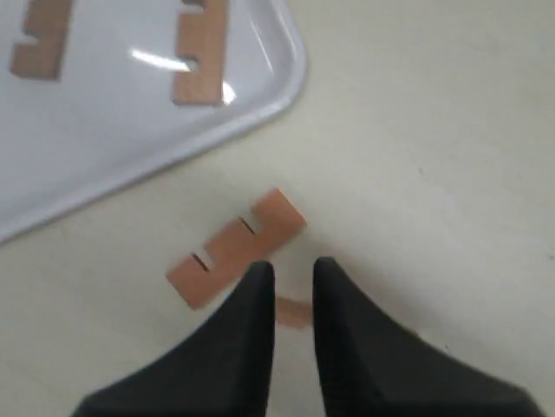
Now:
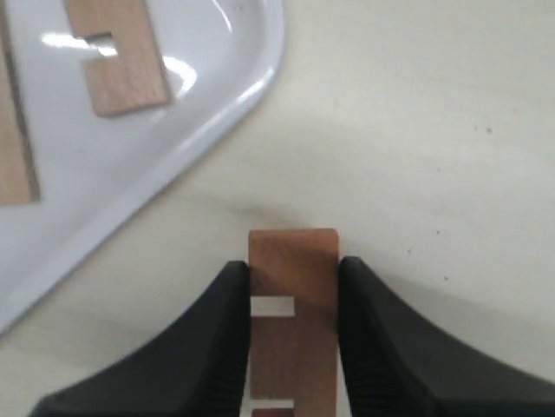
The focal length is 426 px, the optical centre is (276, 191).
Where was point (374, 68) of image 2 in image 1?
[354, 116]
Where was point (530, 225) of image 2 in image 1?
[436, 247]
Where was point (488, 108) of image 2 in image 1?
[424, 160]
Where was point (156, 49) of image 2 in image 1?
[221, 72]
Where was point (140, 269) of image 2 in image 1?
[170, 208]
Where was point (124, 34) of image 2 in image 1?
[205, 59]
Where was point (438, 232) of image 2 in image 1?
[372, 236]
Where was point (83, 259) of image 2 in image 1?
[137, 189]
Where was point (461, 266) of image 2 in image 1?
[383, 263]
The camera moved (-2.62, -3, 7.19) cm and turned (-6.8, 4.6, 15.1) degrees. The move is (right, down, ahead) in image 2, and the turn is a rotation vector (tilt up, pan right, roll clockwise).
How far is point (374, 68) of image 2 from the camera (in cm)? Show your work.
Same point in image 1: (354, 116)
Lens distortion: small
With the camera's turn undone = (354, 116) rotated by (6.8, -4.6, -15.1) degrees = (292, 50)
Parallax in x = 292 − 374 = -82 px
Pixels from centre = 292 − 276 = 16 px
Depth = (focal length × move right − pixels from centre × move ahead) / parallax = (426 × (-2.62) − 16 × 7.19) / (-82) = (-1116.12 − 115.04) / (-82) = -1231.16 / (-82) = 15.0 cm
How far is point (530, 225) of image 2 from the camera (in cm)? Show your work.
Same point in image 1: (436, 247)
Lens distortion: small
With the camera's turn undone = (436, 247) rotated by (6.8, -4.6, -15.1) degrees = (400, 158)
Parallax in x = 400 − 530 = -130 px
Pixels from centre = 400 − 276 = 124 px
Depth = (focal length × move right − pixels from centre × move ahead) / parallax = (426 × (-2.62) − 124 × 7.19) / (-130) = (-1116.12 − 891.56) / (-130) = -2007.68 / (-130) = 15.4 cm
